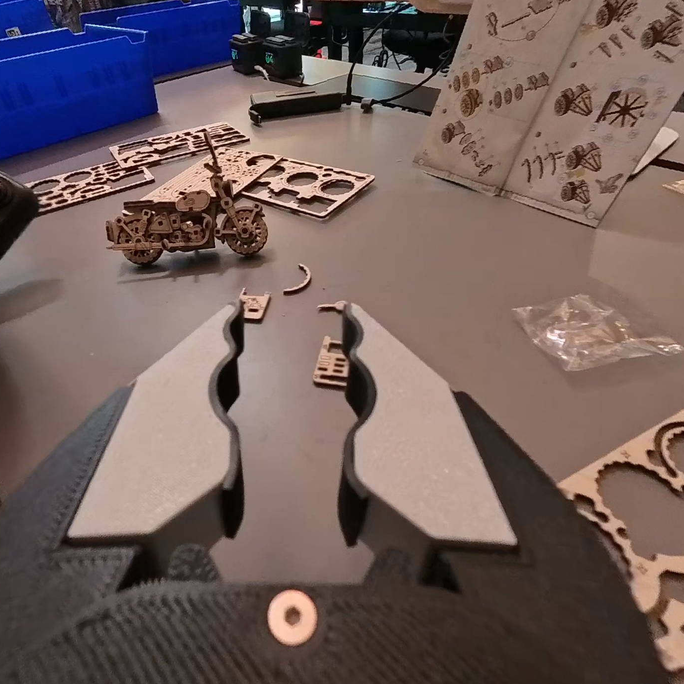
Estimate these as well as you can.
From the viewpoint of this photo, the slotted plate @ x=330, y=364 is 0.236 m away.
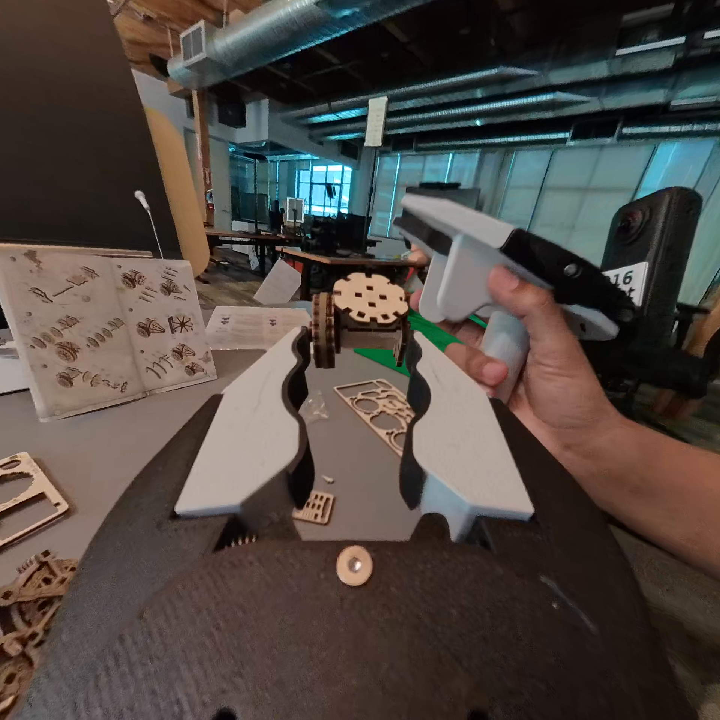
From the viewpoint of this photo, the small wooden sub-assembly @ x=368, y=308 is 0.132 m away.
